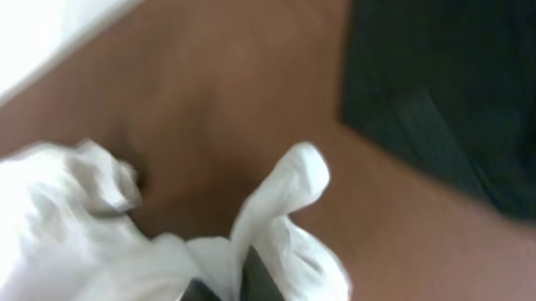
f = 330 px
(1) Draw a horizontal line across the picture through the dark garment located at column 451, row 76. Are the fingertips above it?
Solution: no
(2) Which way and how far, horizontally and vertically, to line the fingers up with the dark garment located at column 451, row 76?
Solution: 15.0 cm right, then 1.9 cm up
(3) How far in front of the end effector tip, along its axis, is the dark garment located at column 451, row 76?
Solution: 15.0 cm
